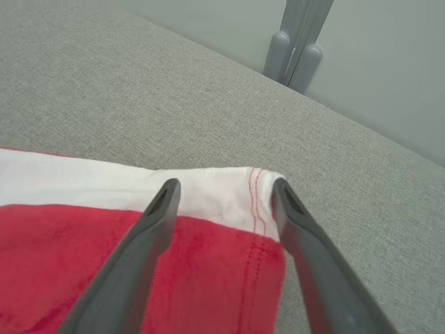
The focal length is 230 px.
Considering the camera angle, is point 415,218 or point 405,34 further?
point 405,34

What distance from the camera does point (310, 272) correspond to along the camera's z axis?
68 millimetres

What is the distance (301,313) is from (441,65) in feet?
1.45

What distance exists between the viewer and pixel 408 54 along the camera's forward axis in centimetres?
36.7

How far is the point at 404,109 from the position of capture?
43.7cm

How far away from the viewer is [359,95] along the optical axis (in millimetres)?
468

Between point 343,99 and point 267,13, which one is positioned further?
point 343,99

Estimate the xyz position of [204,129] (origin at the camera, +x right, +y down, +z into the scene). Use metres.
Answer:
(-0.015, -0.031, 0.195)

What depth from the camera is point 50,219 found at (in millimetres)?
130

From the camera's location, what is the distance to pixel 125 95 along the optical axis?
0.671 feet

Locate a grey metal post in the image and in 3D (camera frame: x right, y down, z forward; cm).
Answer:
[298,46], at (15.3, -24.4, 46.5)

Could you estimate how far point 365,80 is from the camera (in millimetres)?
439

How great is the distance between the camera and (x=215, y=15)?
508 mm

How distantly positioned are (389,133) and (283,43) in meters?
0.29

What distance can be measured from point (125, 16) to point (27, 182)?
0.743 feet

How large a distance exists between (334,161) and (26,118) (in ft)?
0.87

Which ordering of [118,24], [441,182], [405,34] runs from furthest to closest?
[405,34] → [118,24] → [441,182]

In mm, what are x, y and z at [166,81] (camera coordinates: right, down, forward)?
(-55, -83, 219)
